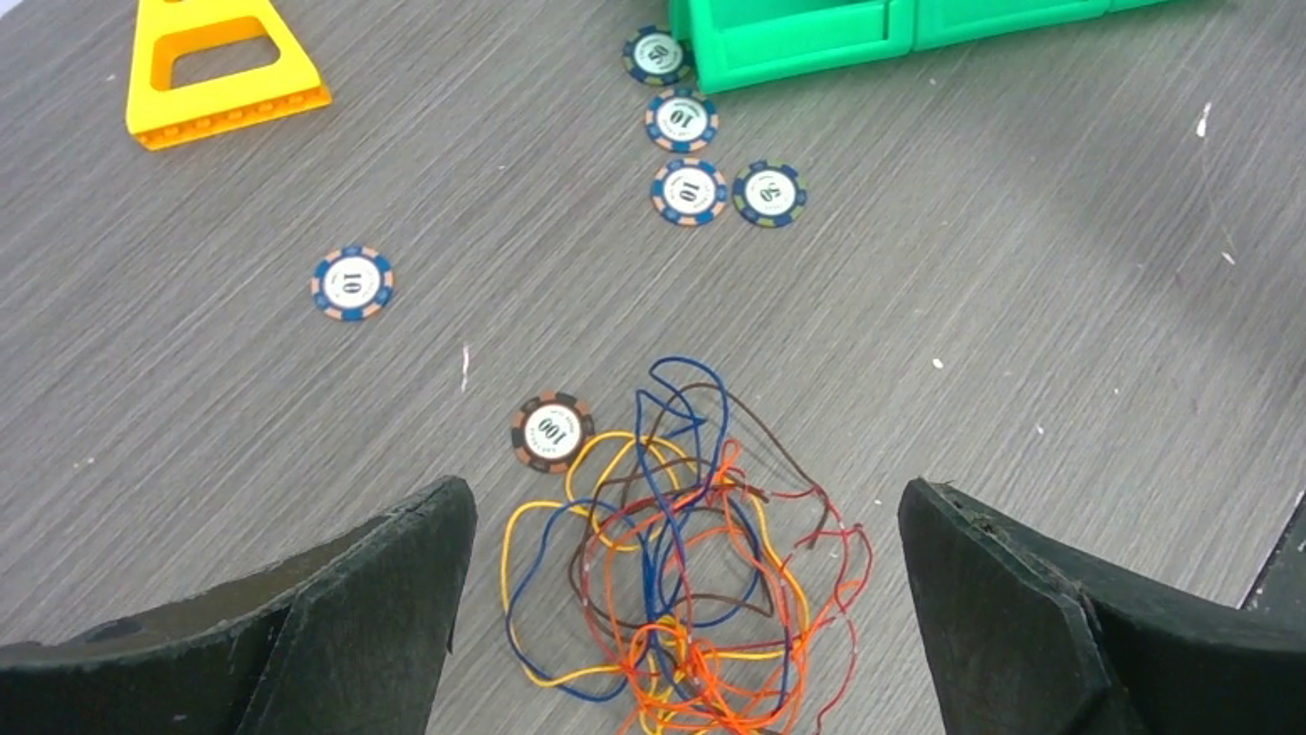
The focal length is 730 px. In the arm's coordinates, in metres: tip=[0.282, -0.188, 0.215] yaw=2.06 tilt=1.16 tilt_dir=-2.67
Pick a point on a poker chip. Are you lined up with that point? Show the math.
Poker chip: pixel (353, 281)
Spot straight below the gripper: (682, 566)
Gap right in the image ≈ -0.168 m
Gap up in the image ≈ 0.140 m
Image right, in the arm's axes = (cos(yaw), sin(yaw)) = (cos(2.06), sin(2.06)) = (-0.470, 0.883)
Image up, in the arm's axes = (-sin(yaw), cos(yaw)) = (-0.883, -0.470)
Move = gap right × image right + gap up × image up = -0.168 × (-0.470, 0.883) + 0.140 × (-0.883, -0.470) = (-0.045, -0.214) m
New position = tip + move = (0.282, -0.188) + (-0.045, -0.214) = (0.237, -0.402) m
Length of the move = √((-0.045)² + (-0.214)²) = 0.219 m
Lined up (within 0.02 m)? 0.219 ≥ 0.02, so no
